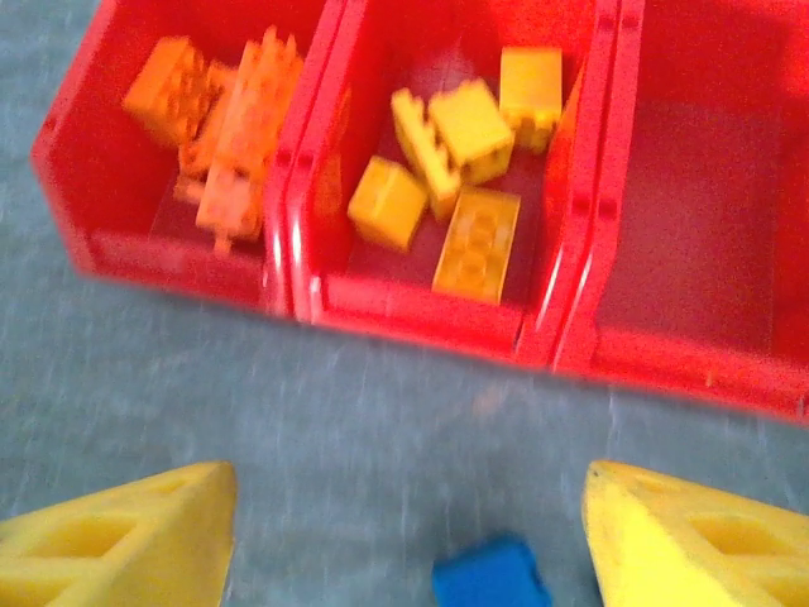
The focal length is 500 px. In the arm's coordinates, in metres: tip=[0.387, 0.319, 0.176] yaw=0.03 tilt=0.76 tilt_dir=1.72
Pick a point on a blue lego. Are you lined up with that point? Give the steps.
Blue lego: at (496, 574)
Where the gripper would land if it went straight down: (446, 466)
Error right in the picture ≈ 0.021 m
Error up in the picture ≈ -0.042 m
Picture right, in the arm's axes = (cos(yaw), sin(yaw)) = (cos(0.03), sin(0.03)) = (1.000, 0.030)
Picture up, in the arm's axes = (-sin(yaw), cos(yaw)) = (-0.030, 1.000)
Move = error right × picture right + error up × picture up = 0.021 × (1.000, 0.030) + (-0.042) × (-0.030, 1.000) = (0.022, -0.041) m
Goal = tip + move = (0.387, 0.319) + (0.022, -0.041) = (0.409, 0.278) m
Distance to move = √(0.022² + (-0.041)²) = 0.047 m
Lined up (within 0.02 m)? 0.047 ≥ 0.02, so no
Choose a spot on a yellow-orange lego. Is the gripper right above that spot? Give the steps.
Yellow-orange lego: at (529, 70)
Where the gripper would land if it went straight down: (446, 466)
Error right in the picture ≈ 0.050 m
Error up in the picture ≈ 0.198 m
Picture right, in the arm's axes = (cos(yaw), sin(yaw)) = (cos(0.03), sin(0.03)) = (1.000, 0.030)
Picture up, in the arm's axes = (-sin(yaw), cos(yaw)) = (-0.030, 1.000)
Move = error right × picture right + error up × picture up = 0.050 × (1.000, 0.030) + 0.198 × (-0.030, 1.000) = (0.044, 0.200) m
Goal = tip + move = (0.387, 0.319) + (0.044, 0.200) = (0.431, 0.519) m
Distance to move = √(0.044² + 0.200²) = 0.205 m
Lined up (within 0.02 m)? 0.205 ≥ 0.02, so no
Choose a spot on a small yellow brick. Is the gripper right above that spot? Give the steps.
Small yellow brick: at (425, 154)
Where the gripper would land if it went straight down: (446, 466)
Error right in the picture ≈ -0.006 m
Error up in the picture ≈ 0.149 m
Picture right, in the arm's axes = (cos(yaw), sin(yaw)) = (cos(0.03), sin(0.03)) = (1.000, 0.030)
Picture up, in the arm's axes = (-sin(yaw), cos(yaw)) = (-0.030, 1.000)
Move = error right × picture right + error up × picture up = -0.006 × (1.000, 0.030) + 0.149 × (-0.030, 1.000) = (-0.010, 0.149) m
Goal = tip + move = (0.387, 0.319) + (-0.010, 0.149) = (0.377, 0.468) m
Distance to move = √((-0.010)² + 0.149²) = 0.149 m
Lined up (within 0.02 m)? 0.149 ≥ 0.02, so no
